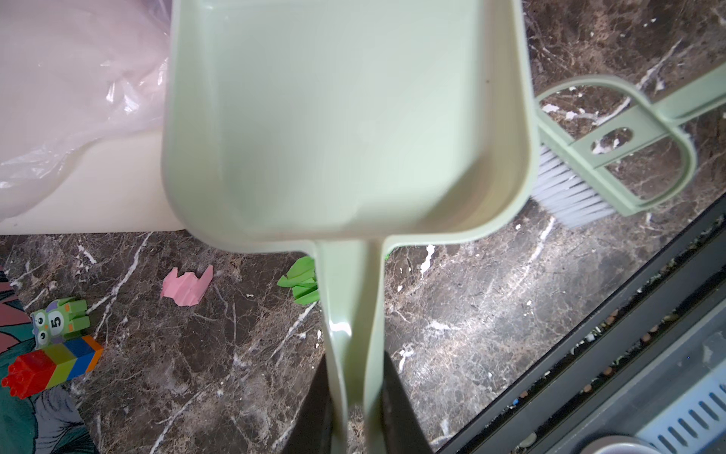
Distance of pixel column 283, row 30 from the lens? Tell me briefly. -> It's about 108 millimetres away.
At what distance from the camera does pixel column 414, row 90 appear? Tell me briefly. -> That's 103 millimetres.
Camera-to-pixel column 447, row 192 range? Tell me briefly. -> It's about 100 millimetres away.
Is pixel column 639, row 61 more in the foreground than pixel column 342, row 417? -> no
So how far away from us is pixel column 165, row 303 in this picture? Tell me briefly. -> Pixel column 165, row 303 sits about 332 millimetres away.
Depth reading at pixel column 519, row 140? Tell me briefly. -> Roughly 82 millimetres from the viewpoint.
